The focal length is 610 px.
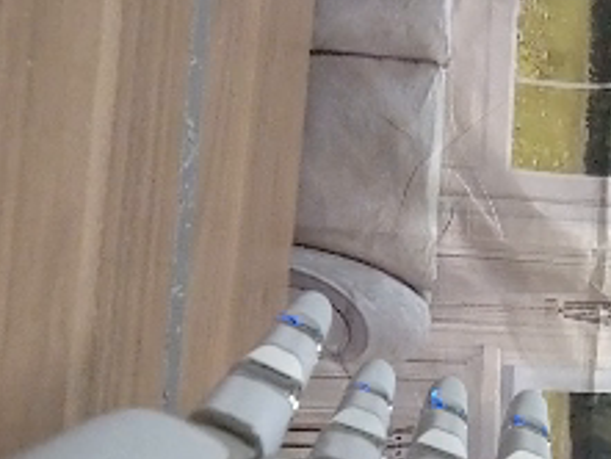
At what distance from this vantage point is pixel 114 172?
24.3 cm

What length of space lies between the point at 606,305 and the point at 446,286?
15.5 centimetres

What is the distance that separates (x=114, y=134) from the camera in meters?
0.243

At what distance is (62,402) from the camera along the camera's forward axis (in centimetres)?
21.3

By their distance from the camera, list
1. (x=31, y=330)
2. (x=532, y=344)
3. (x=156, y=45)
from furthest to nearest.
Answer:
(x=532, y=344) > (x=156, y=45) > (x=31, y=330)

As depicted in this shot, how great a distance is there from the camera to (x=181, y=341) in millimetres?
311

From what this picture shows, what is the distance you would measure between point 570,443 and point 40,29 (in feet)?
1.677

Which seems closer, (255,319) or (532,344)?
(255,319)

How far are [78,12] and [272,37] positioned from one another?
245 mm

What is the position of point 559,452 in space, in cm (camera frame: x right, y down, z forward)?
(23.9, 19.3, 52.8)

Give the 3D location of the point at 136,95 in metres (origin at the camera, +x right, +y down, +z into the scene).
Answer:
(-0.055, -0.041, 0.258)

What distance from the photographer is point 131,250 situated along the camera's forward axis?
257mm

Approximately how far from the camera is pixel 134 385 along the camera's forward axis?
26.2 centimetres

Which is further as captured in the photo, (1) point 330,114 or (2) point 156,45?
(1) point 330,114

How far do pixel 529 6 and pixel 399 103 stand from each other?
14.5 centimetres

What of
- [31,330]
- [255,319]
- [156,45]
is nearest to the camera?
[31,330]

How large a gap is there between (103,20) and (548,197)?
0.422 metres

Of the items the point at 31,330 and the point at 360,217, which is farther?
the point at 360,217

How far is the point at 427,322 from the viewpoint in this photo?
0.562 metres

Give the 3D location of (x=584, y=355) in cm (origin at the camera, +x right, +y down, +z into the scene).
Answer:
(26.4, 10.7, 53.8)

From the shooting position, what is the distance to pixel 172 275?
0.298 meters

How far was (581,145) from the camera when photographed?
54.8 cm

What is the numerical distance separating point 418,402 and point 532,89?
28.6 centimetres
